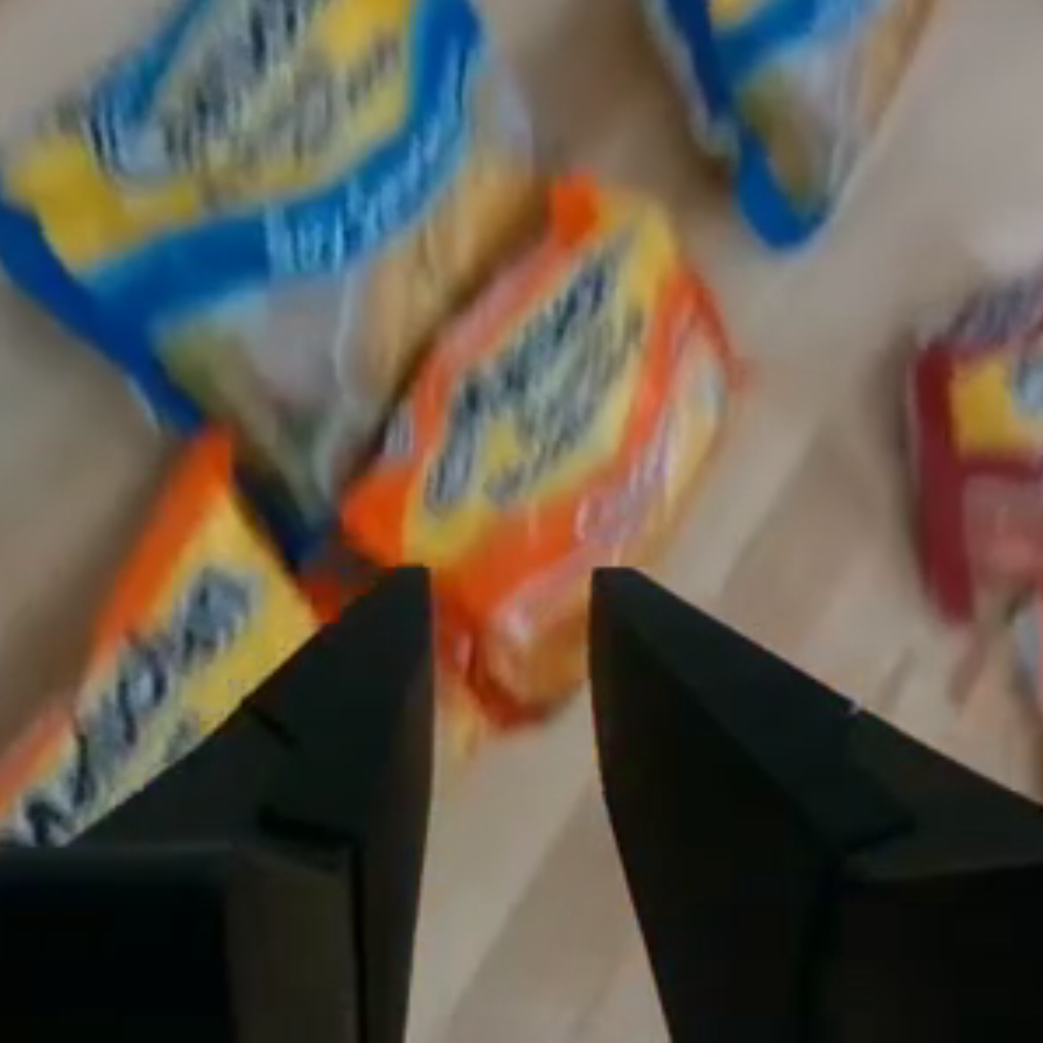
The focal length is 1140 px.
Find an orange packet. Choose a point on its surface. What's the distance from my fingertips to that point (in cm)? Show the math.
Where the fingertips would meet: pixel (512, 625), depth ≈ 11.0 cm
Orange packet: pixel (523, 488), depth ≈ 27.4 cm
Ahead = object depth - fingertip depth = 27.4 - 11.0 = 16.4 cm
Right of the fingertips ≈ 1.8 cm
Down from the fingertips ≈ -0.4 cm
Straight-line distance = sqrt(ahead^2 + right^2 + down^2) = sqrt(16.4^2 + 1.8^2 + (-0.4)^2) = 16.5 cm
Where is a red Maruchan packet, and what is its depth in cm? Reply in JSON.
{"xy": [1020, 372], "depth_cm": 37.7}
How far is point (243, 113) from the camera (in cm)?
24.0
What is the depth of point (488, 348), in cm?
26.2
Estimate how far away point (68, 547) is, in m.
0.257
